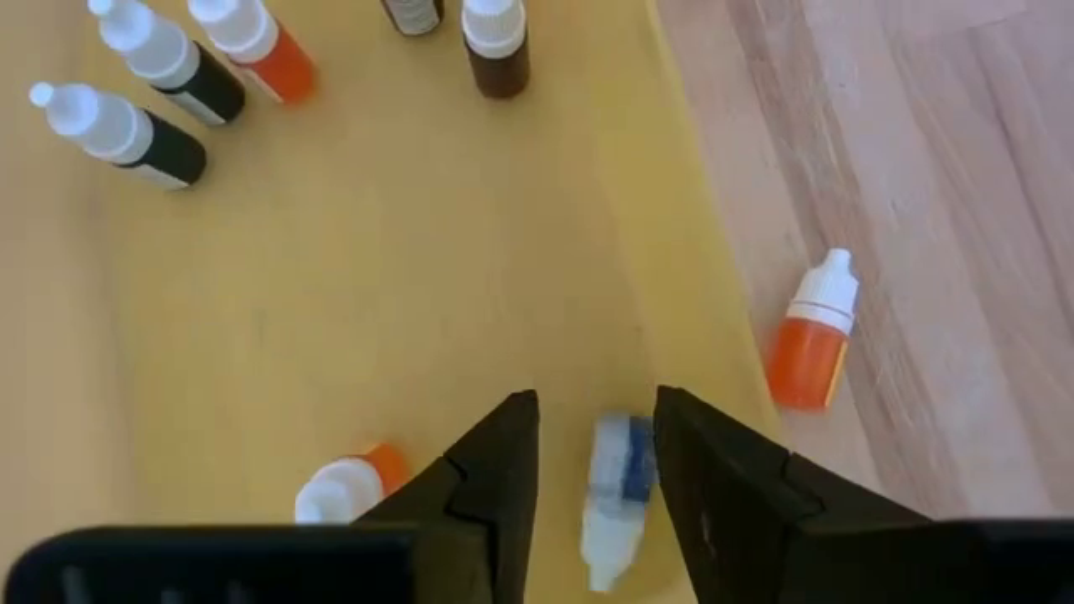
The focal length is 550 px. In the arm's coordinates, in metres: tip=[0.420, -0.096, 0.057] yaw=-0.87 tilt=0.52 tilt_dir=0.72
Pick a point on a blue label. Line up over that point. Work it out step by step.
Blue label: pixel (641, 457)
Spot straight below the gripper: (578, 402)
Error right in the image ≈ 0.016 m
Error up in the image ≈ -0.015 m
Image right, in the arm's axes = (cos(yaw), sin(yaw)) = (cos(-0.87), sin(-0.87)) = (0.645, -0.764)
Image up, in the arm's axes = (-sin(yaw), cos(yaw)) = (0.764, 0.645)
Move = error right × image right + error up × image up = 0.016 × (0.645, -0.764) + (-0.015) × (0.764, 0.645) = (-0.001, -0.022) m
Target = tip + move = (0.420, -0.096) + (-0.001, -0.022) = (0.419, -0.118) m
Length of the move = √((-0.001)² + (-0.022)²) = 0.022 m
Lined up already (within 0.02 m)? 0.022 ≥ 0.02, so no
